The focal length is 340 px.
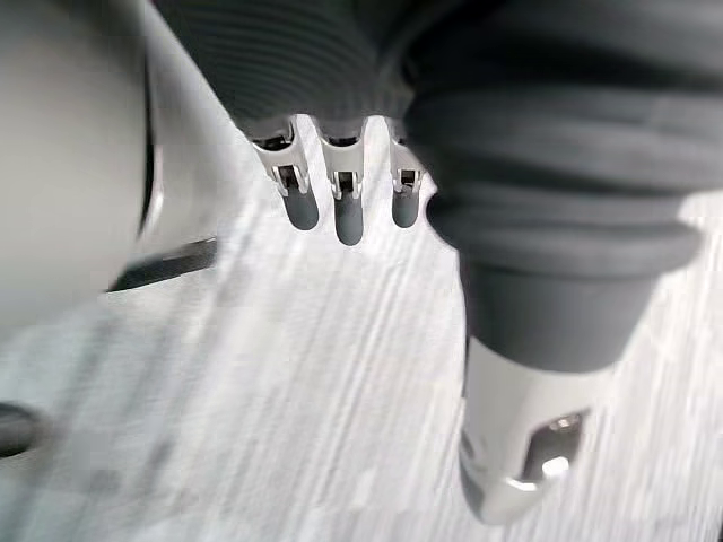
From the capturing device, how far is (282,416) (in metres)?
0.570

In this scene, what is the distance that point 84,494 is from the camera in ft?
1.409

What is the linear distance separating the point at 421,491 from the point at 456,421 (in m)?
0.168

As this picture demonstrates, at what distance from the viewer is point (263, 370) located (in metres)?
0.554

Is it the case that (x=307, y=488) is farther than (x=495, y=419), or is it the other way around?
(x=307, y=488)

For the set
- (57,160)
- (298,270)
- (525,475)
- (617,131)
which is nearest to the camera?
(617,131)

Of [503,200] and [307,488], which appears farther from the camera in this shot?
[307,488]

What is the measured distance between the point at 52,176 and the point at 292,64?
0.176m

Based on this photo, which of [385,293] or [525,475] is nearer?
[525,475]

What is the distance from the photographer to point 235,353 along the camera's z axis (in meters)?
0.531

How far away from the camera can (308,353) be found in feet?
1.956

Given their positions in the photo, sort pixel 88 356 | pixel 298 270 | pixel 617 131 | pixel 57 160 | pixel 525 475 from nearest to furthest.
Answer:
pixel 617 131, pixel 525 475, pixel 57 160, pixel 88 356, pixel 298 270

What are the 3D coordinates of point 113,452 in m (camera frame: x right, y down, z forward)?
(-0.346, 0.230, 0.448)

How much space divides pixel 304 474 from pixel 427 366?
0.323 metres

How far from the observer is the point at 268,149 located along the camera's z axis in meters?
0.122

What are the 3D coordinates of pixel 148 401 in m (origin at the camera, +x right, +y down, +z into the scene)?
(-0.312, 0.169, 0.469)

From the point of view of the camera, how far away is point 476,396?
2.44 inches

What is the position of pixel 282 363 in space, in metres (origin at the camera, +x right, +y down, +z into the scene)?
(-0.153, 0.140, 0.571)

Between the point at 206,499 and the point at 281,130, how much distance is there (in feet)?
1.951

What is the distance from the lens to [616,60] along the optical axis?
0.124 feet

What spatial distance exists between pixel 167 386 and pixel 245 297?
0.538 ft

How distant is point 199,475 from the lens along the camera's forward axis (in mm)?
502
